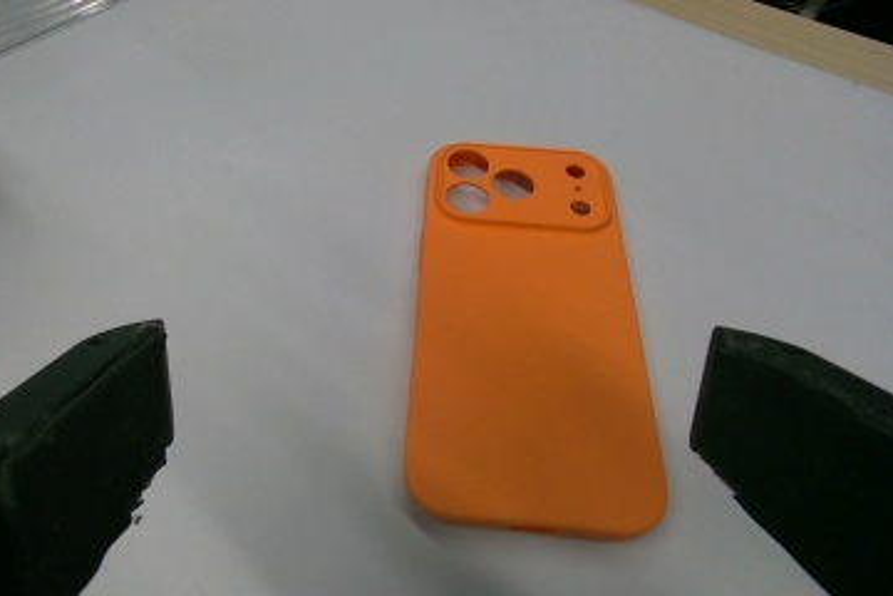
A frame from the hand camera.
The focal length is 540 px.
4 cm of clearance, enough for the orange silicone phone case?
nope
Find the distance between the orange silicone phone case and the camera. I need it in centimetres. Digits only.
15.6
